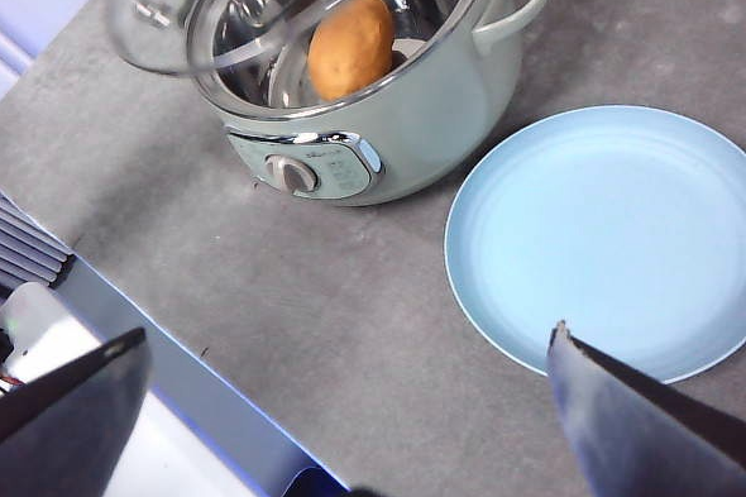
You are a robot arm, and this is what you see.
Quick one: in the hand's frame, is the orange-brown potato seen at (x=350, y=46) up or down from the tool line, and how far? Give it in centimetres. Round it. 5 up
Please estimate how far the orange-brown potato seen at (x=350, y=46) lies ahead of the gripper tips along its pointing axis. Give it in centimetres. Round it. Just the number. 33
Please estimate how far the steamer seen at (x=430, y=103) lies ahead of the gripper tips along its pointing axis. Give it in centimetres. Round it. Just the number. 26
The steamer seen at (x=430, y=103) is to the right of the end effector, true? yes
